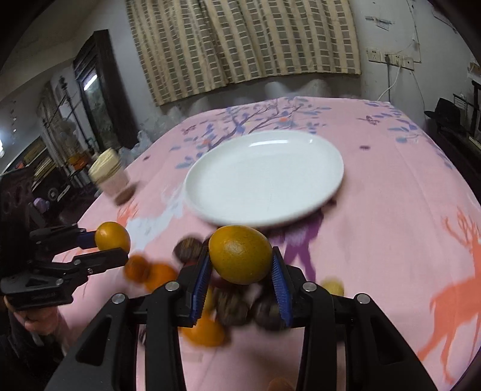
Camera depth of the smooth orange fruit at <241, 253> relative to the plate at <268, 178>: closer.
Vertical direction in the photo, the smooth orange fruit at <241, 253> to the plate at <268, 178>: up.
